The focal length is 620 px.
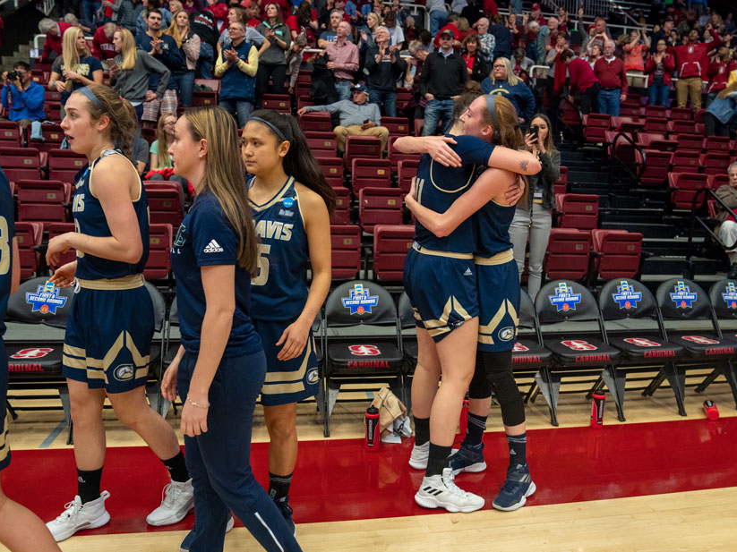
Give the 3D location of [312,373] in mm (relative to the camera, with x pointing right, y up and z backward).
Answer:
(-224, -393, -2472)

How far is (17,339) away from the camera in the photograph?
399cm

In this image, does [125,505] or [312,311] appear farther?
[125,505]

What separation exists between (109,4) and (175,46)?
280 cm

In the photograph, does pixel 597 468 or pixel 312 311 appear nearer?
pixel 312 311

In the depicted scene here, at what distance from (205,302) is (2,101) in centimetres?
764

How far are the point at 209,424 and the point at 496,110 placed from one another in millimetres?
1767

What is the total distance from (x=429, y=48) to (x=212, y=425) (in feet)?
28.6

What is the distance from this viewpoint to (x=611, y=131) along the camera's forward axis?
9.64 metres

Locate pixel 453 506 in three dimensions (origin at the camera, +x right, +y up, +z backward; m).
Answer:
(0.38, -1.04, -2.79)

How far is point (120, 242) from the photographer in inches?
87.7

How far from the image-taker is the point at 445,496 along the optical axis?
280cm

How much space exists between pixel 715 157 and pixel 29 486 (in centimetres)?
937

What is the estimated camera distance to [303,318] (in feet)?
7.52

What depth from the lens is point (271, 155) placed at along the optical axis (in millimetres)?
2255

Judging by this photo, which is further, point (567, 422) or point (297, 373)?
point (567, 422)

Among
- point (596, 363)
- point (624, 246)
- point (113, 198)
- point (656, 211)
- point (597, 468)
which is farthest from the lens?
point (656, 211)

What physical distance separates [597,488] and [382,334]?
1.93 m

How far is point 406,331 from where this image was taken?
4.93m

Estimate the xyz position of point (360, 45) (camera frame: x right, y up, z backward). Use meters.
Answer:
(-0.11, 3.16, -8.43)

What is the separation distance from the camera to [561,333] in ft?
15.4

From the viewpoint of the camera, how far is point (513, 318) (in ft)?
9.41

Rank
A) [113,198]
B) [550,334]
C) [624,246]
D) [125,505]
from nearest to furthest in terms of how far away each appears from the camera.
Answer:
1. [113,198]
2. [125,505]
3. [550,334]
4. [624,246]
